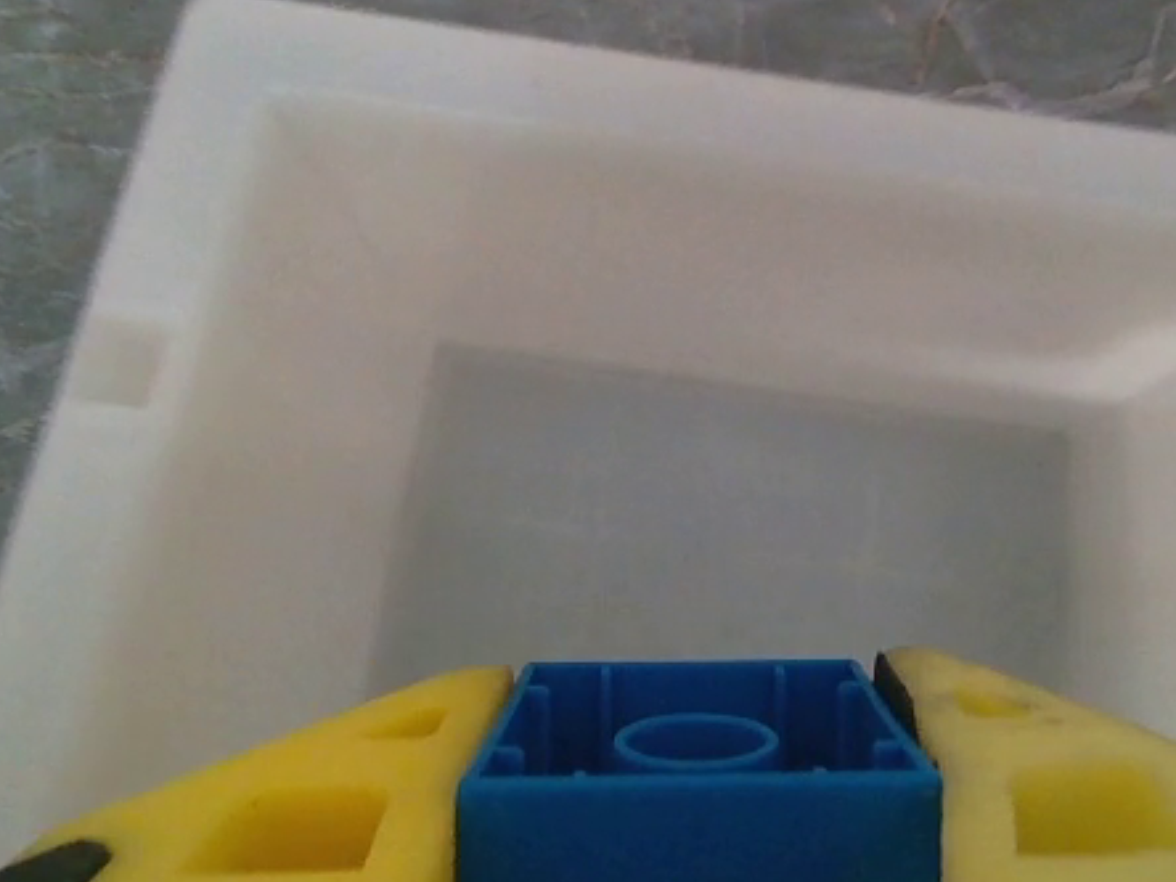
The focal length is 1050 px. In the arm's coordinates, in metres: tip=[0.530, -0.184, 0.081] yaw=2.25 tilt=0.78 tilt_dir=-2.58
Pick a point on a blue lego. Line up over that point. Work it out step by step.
Blue lego: at (697, 790)
Going straight down, the gripper lands at: (715, 713)
Error right in the picture ~ -0.004 m
Error up in the picture ~ -0.003 m
Picture right, in the arm's axes = (cos(yaw), sin(yaw)) = (cos(2.25), sin(2.25)) = (-0.628, 0.778)
Picture up, in the arm's axes = (-sin(yaw), cos(yaw)) = (-0.778, -0.628)
Move = error right * picture right + error up * picture up = -0.004 * (-0.628, 0.778) + (-0.003) * (-0.778, -0.628) = (0.005, -0.001) m
Goal = tip + move = (0.530, -0.184) + (0.005, -0.001) = (0.535, -0.185) m
Distance to move = sqrt(0.005**2 + (-0.001)**2) = 0.005 m
Lined up before moving (within 0.02 m)? 0.005 < 0.02, so yes
